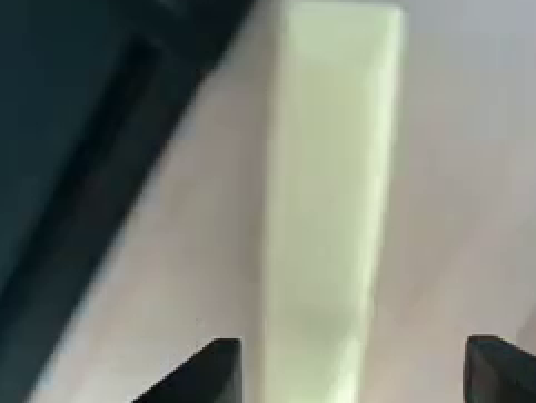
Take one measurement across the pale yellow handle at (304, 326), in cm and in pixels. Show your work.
True size ≈ 1.8 cm
Edge pixels: (264, 323), (368, 333)
Apparent size = √((368 - 264)² + (333 - 323)²) = 104 px
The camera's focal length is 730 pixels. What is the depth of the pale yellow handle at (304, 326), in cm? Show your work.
Distance from the camera = focal length × true size / apparent size = 730 × 1.8 / 104 = 12.6 cm
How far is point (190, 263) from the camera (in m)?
0.13
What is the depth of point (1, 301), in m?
0.13
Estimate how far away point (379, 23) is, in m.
0.11
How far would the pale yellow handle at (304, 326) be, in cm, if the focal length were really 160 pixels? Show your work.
Distance from the camera = focal length × true size / apparent size = 160 × 1.8 / 104 = 2.8 cm
